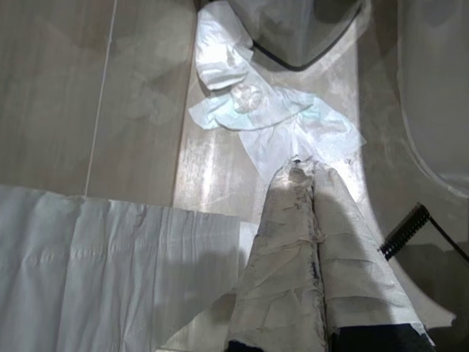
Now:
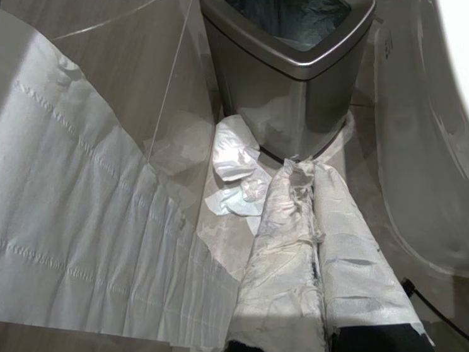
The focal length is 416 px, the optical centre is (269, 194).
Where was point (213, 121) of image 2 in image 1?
[193, 7]
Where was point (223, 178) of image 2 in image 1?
[209, 85]
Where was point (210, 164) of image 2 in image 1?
[192, 65]
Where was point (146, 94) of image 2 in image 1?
out of view
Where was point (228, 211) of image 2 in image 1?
[217, 124]
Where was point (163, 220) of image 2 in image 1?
[102, 243]
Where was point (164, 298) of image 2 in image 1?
[121, 331]
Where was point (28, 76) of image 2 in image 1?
out of view
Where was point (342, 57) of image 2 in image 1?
out of view
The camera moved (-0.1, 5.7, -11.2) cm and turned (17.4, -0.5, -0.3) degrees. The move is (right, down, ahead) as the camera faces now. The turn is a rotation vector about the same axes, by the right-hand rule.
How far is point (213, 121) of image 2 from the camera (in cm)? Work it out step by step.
In image 1: (193, 7)
Lens distortion: small
Corrected for the turn = (193, 7) rotated by (-17.4, 0.5, 0.3) degrees = (203, 144)
Parallax in y = 144 − 121 = 23 px
Pixels from centre = 144 − 194 = -50 px
Depth = (focal length × move down − pixels from centre × move ahead) ÷ parallax = (416 × 5.7 − (-50) × (-11.2)) ÷ 23 = (2371.2 − 560) ÷ 23 = 1811.2 ÷ 23 = 78.7 cm
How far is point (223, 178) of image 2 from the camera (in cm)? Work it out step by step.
In image 1: (209, 85)
Lens distortion: small
Corrected for the turn = (209, 85) rotated by (-17.4, 0.5, 0.3) degrees = (215, 214)
Parallax in y = 214 − 178 = 36 px
Pixels from centre = 214 − 194 = 20 px
Depth = (focal length × move down − pixels from centre × move ahead) ÷ parallax = (416 × 5.7 − 20 × (-11.2)) ÷ 36 = (2371.2 − (-224)) ÷ 36 = 2595.2 ÷ 36 = 72.1 cm
